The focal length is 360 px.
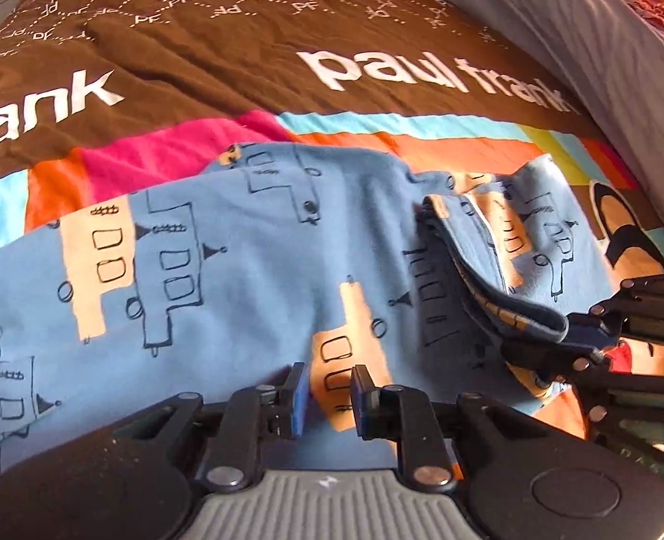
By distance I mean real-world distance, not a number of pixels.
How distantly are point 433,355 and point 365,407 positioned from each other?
9.1cm

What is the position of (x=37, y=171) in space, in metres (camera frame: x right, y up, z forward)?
(-0.216, 0.076, 0.186)

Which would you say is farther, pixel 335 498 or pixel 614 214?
pixel 614 214

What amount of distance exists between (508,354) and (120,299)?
20.2 centimetres

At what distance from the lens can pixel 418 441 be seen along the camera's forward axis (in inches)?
2.89

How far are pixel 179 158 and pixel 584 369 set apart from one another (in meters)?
0.259

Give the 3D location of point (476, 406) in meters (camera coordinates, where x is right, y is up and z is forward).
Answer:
(0.040, -0.037, 0.087)

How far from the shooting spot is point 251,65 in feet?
0.904

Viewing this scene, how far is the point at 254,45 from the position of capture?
29.6 centimetres

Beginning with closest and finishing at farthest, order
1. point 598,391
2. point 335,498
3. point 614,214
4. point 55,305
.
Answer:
1. point 335,498
2. point 598,391
3. point 55,305
4. point 614,214

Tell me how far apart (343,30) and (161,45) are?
20.2 cm

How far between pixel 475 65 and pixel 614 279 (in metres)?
0.306

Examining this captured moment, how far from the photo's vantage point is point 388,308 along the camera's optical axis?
0.191 m

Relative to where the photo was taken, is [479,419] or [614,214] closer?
[479,419]

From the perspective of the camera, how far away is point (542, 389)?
172mm

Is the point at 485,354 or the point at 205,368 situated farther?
the point at 485,354

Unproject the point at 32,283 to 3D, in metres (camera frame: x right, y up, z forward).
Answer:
(-0.144, -0.004, 0.125)

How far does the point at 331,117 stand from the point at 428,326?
0.570ft

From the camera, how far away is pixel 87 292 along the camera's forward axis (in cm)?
14.3

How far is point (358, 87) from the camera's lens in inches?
11.37

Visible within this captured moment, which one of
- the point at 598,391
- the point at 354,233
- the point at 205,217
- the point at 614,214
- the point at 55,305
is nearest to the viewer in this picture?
the point at 598,391

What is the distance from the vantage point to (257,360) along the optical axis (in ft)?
0.531

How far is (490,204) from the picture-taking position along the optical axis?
23.1 centimetres
